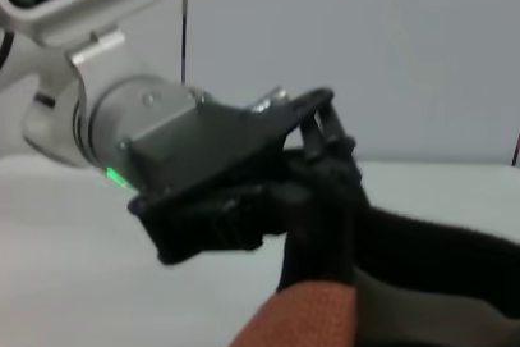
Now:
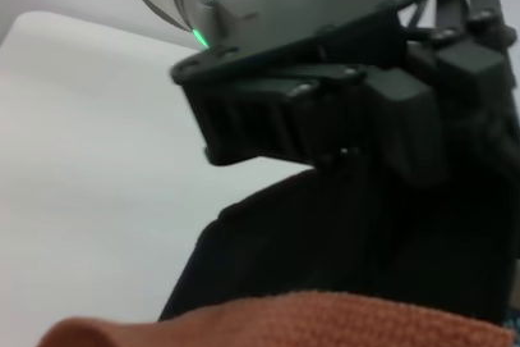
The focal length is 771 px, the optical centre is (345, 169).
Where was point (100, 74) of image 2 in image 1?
[71, 201]
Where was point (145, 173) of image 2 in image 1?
[124, 282]
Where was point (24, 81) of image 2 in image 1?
[3, 223]
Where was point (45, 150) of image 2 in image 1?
[29, 281]
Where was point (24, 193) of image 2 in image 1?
[16, 325]
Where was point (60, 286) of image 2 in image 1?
out of view
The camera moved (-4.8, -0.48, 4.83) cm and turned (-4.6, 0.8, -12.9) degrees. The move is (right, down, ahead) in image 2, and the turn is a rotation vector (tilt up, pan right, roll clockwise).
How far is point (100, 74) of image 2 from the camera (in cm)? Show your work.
Same point in image 1: (71, 201)
Lens distortion: small
With the camera's turn undone = (71, 201) rotated by (4.6, -0.8, 12.9) degrees = (65, 76)
Parallax in x = 65 − 100 = -35 px
Pixels from centre = 65 − 345 = -280 px
Depth = (focal length × move right − pixels from centre × move ahead) ÷ parallax = (771 × (-4.8) − (-280) × 4.83) ÷ (-35) = (-3700.8 − (-1352.4)) ÷ (-35) = -2348.4 ÷ (-35) = 67.1 cm
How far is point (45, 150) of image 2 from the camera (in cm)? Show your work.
Same point in image 1: (29, 281)
Lens distortion: small
With the camera's turn undone = (29, 281) rotated by (4.6, -0.8, 12.9) degrees = (8, 145)
Parallax in x = 8 − 45 = -37 px
Pixels from centre = 8 − 345 = -337 px
Depth = (focal length × move right − pixels from centre × move ahead) ÷ parallax = (771 × (-4.8) − (-337) × 4.83) ÷ (-37) = (-3700.8 − (-1627.71)) ÷ (-37) = -2073.09 ÷ (-37) = 56.0 cm
